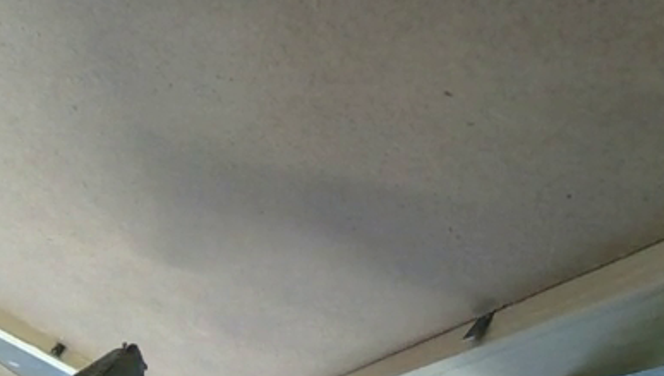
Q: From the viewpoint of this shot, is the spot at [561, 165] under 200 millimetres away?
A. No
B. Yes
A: B
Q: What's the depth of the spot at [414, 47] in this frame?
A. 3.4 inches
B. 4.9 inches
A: A
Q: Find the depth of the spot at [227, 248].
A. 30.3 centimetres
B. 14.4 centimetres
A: B
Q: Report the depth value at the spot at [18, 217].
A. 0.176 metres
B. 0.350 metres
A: A
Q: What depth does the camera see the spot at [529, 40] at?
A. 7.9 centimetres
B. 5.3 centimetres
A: A
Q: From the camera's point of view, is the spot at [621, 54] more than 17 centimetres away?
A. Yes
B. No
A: B
